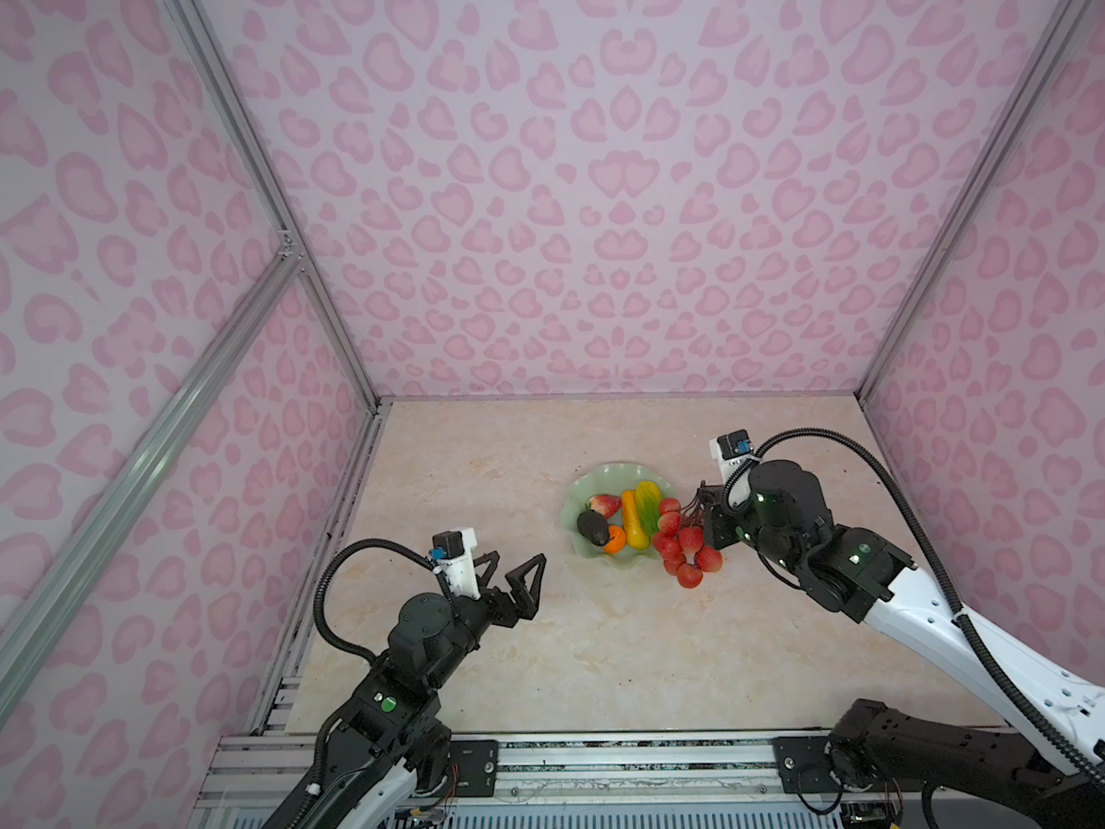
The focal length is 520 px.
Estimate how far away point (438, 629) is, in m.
0.559
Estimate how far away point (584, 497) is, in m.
1.007
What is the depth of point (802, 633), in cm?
88.3
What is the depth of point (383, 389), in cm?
125.3
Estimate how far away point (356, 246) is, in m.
0.976
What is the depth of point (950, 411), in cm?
100.3
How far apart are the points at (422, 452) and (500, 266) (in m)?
0.435
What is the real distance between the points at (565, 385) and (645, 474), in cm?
34.8
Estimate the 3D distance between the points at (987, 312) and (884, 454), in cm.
37.8
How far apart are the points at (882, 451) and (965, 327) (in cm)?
32.6
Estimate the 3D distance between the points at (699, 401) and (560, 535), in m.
0.484
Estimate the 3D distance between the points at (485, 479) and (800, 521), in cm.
70.8
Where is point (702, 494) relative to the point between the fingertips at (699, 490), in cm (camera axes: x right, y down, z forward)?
0.1, 0.5, -1.4
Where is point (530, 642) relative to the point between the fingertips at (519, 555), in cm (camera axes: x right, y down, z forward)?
0.3, 17.0, 10.9
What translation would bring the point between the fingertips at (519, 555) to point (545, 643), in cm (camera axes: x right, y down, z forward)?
3.0, 17.2, 11.0
